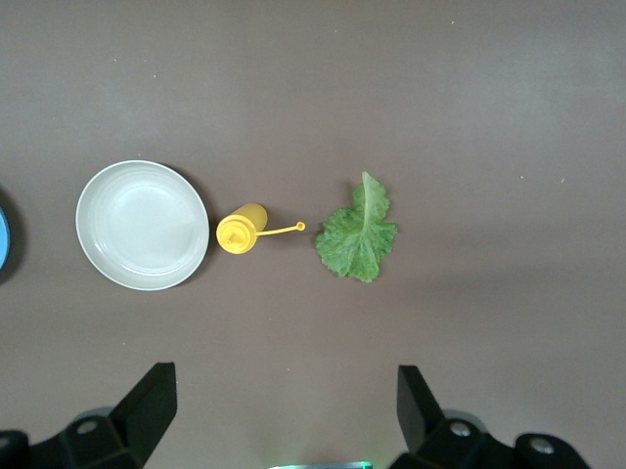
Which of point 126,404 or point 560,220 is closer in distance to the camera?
point 126,404

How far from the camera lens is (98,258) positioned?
576 millimetres

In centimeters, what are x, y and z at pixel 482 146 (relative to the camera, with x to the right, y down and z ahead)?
(25.4, -13.7, 57.3)

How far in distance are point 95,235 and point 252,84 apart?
330mm

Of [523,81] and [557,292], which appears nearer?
[523,81]

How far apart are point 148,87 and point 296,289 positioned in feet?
1.234

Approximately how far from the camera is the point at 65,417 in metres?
0.653

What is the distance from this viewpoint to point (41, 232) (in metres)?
0.585

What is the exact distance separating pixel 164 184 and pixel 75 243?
17.7 cm

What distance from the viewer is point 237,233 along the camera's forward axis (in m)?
0.438

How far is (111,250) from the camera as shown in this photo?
0.583 meters

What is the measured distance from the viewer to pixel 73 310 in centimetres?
61.3

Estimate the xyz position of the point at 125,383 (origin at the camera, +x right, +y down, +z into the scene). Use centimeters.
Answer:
(-32.5, 25.3, 64.3)

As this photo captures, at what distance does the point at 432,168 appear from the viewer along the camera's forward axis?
1.897ft

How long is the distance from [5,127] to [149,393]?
2.041 feet

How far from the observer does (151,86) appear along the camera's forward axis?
1.786ft

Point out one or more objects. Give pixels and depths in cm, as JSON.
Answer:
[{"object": "cream-white plate", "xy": [141, 225], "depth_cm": 58.1}, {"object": "yellow squeeze bottle", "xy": [241, 233], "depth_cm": 43.7}, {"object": "green lettuce leaf", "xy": [357, 234], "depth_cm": 57.3}]
